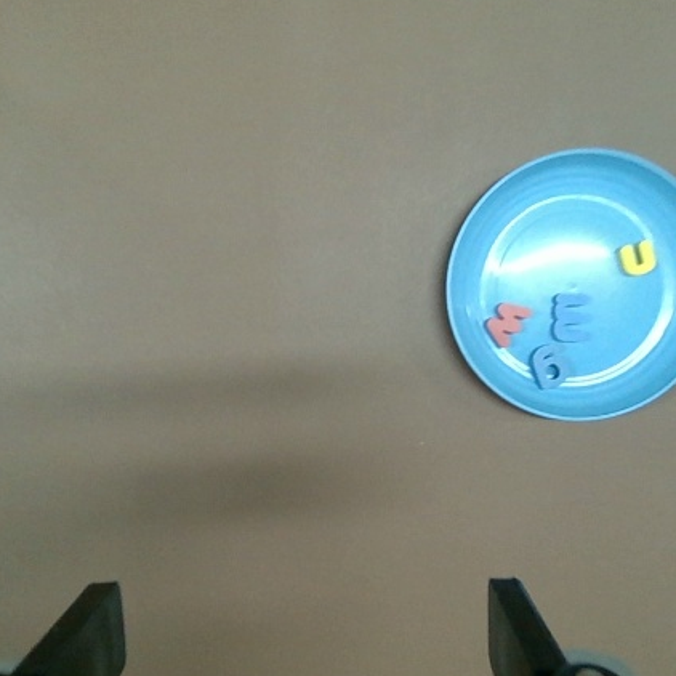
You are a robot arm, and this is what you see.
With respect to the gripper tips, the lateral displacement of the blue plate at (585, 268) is 0.194m to the right.
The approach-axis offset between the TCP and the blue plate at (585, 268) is 0.317m.
